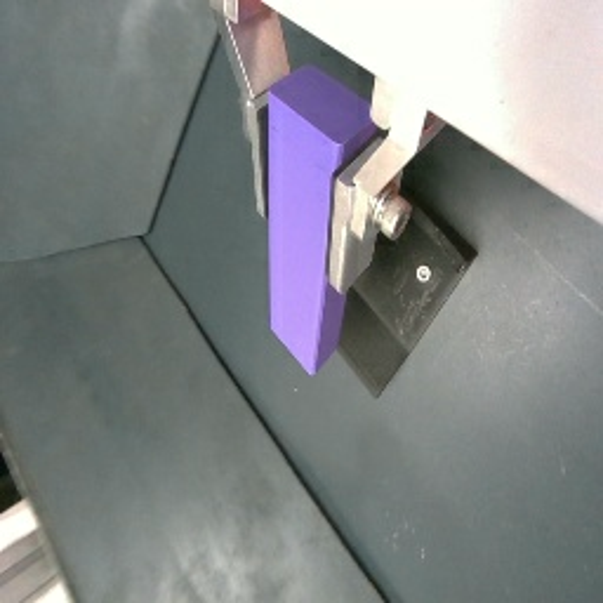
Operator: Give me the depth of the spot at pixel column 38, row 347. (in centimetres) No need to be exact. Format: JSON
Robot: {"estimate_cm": 41}
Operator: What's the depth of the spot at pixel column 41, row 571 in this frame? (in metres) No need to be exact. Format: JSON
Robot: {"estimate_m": 0.37}
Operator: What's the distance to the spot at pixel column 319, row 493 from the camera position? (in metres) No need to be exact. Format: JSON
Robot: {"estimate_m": 0.36}
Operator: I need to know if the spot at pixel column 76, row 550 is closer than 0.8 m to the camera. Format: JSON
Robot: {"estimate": true}
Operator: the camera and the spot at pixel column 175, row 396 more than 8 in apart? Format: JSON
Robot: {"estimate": true}
